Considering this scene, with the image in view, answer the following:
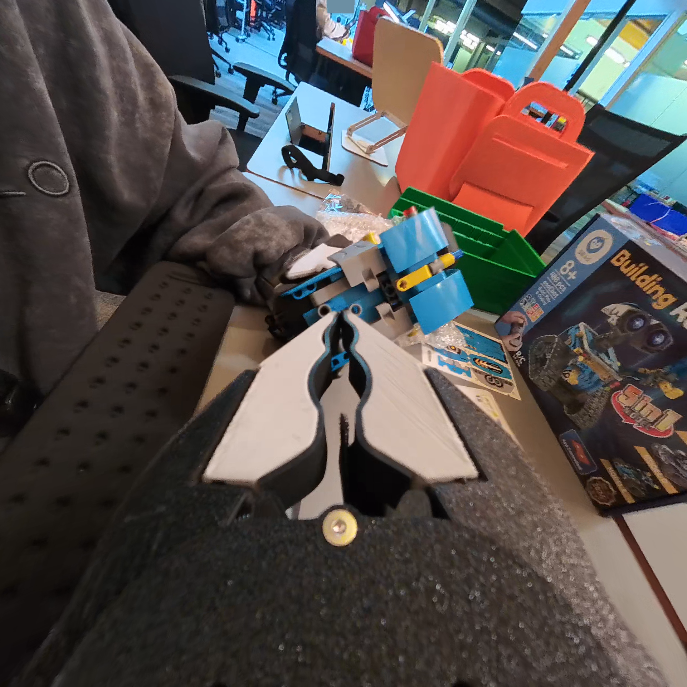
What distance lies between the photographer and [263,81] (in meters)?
1.161

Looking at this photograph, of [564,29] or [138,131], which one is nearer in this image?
[138,131]

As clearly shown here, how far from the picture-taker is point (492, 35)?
4958 mm

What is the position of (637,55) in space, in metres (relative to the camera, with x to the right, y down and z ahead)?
(4.005, -3.927, 3.932)

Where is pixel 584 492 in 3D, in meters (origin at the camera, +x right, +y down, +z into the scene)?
(0.305, 0.189, 0.365)

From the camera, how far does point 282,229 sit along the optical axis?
13.07 inches

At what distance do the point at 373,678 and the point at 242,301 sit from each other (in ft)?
1.207

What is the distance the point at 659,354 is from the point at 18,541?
1.827 feet

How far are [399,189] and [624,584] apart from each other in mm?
917

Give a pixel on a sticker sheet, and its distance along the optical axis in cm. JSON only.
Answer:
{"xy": [472, 356], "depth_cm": 46.7}

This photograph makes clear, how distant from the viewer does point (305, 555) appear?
4.8 cm

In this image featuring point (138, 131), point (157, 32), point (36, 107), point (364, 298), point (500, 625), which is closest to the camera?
point (500, 625)

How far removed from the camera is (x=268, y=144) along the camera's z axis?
728mm

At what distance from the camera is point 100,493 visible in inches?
7.45

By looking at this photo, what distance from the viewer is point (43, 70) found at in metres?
0.228

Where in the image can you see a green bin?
(490, 253)

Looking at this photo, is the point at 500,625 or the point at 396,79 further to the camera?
the point at 396,79

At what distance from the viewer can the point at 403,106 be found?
94.6 cm

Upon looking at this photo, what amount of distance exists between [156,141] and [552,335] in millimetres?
570
